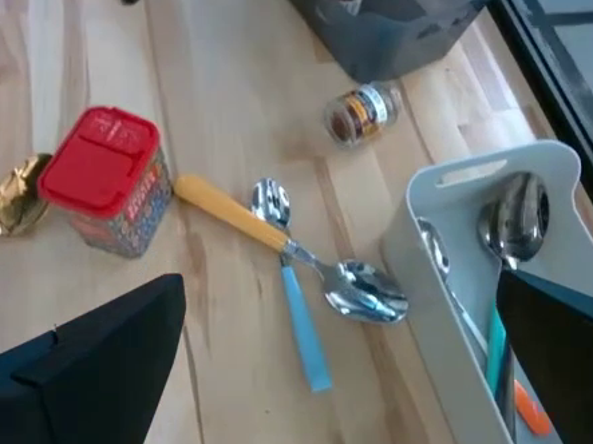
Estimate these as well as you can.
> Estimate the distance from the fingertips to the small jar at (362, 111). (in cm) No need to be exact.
Approx. 25 centimeters.
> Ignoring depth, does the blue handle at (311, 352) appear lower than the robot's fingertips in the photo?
Yes.
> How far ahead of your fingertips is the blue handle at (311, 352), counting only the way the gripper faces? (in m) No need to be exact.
Approx. 0.14 meters.
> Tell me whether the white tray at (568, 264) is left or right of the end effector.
Right.
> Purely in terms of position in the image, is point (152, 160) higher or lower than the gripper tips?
Higher.
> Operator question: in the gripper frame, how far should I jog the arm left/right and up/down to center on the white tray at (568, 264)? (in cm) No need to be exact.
18 centimeters right and 9 centimeters down.
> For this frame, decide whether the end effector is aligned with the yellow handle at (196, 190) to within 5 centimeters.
No.
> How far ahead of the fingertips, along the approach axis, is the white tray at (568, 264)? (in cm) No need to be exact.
Approx. 20 centimeters.
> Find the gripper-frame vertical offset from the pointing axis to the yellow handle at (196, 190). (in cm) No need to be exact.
4 centimeters down.
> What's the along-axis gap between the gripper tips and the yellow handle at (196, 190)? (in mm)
Approx. 212 millimeters.
